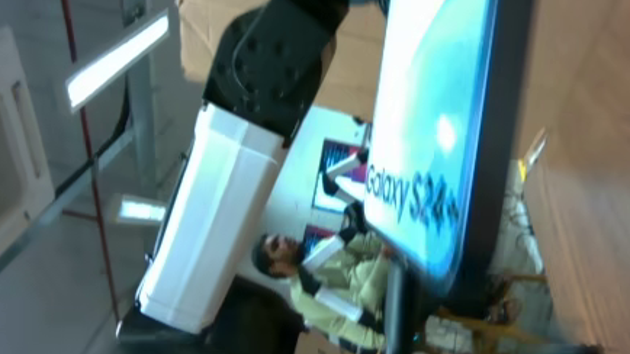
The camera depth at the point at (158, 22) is 328 cm.
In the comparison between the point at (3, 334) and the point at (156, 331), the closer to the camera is the point at (156, 331).
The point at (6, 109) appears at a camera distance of 246 cm.
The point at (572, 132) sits 70 cm from the camera.
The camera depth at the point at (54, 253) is 365 cm.
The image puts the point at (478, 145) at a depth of 6 cm.
